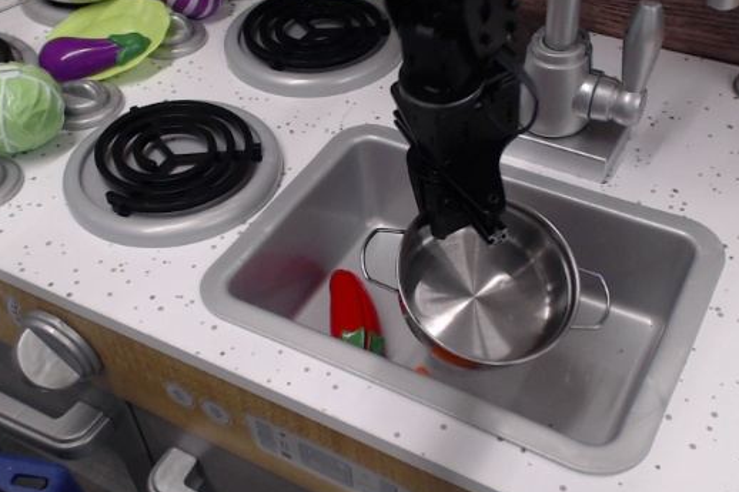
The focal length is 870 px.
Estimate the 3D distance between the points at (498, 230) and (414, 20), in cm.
11.1
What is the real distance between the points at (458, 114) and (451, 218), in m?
0.078
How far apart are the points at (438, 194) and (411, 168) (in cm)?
3.1
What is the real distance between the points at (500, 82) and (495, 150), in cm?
3.9
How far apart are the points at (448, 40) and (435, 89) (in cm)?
3.1
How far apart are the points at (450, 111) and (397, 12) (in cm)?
5.1
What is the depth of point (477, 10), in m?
0.349
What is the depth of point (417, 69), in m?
0.387
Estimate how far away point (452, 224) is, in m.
0.470
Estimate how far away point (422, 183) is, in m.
0.460
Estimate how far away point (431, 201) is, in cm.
45.0
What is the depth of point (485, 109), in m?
0.408
